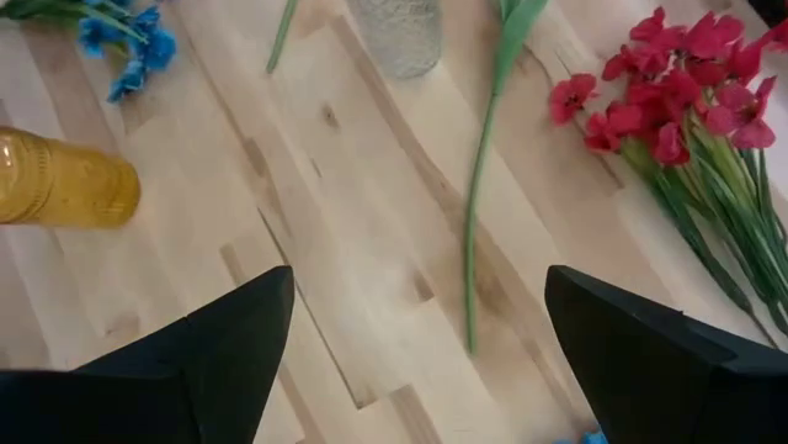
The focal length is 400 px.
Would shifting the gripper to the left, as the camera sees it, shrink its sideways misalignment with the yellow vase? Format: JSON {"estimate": "yes"}
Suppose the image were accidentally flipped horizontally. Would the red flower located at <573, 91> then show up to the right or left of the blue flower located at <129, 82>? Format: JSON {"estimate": "left"}
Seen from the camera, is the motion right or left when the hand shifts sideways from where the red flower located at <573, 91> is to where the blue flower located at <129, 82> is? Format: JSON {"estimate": "left"}
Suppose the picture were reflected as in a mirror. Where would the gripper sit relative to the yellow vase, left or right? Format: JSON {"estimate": "left"}
